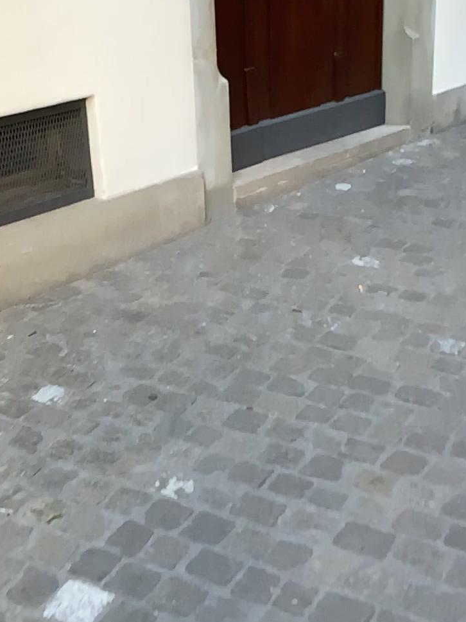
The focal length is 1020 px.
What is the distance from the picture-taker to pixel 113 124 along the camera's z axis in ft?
11.7

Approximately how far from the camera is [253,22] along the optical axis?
426cm

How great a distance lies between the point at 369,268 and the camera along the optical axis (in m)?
3.55

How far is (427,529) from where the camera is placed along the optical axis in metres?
2.18

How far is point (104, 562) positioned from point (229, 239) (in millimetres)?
1957

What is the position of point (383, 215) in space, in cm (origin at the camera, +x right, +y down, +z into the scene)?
(60, -38, 407)

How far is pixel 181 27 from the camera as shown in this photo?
3.74 meters

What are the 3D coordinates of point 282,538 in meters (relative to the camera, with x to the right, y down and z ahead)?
(0.10, 0.47, 2.15)

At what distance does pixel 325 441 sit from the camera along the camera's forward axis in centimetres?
250

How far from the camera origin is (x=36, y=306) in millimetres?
3305

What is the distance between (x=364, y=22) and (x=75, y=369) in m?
2.74

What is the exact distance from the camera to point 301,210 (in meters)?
4.18

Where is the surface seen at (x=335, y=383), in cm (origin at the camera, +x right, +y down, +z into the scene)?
(28, 20, 278)

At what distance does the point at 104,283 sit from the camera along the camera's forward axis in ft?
11.4
